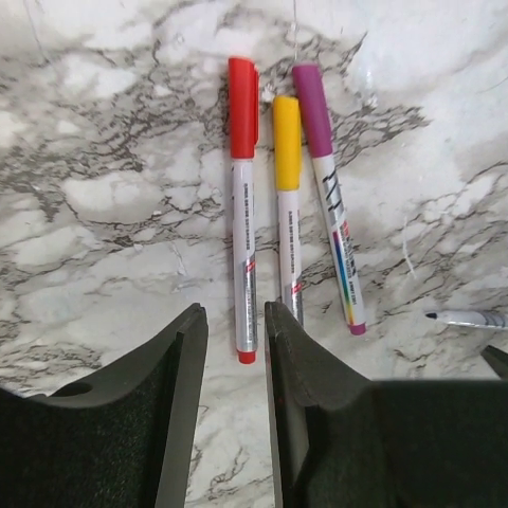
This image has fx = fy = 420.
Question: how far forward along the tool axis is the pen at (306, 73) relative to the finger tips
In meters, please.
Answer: Looks like 0.100 meters.

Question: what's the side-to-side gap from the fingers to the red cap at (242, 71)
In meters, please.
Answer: 0.003 meters right, roughly.

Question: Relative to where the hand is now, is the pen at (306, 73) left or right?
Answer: Right, as far as I can tell.

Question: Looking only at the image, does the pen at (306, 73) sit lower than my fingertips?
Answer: No.

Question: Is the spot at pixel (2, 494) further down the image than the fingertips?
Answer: Yes.

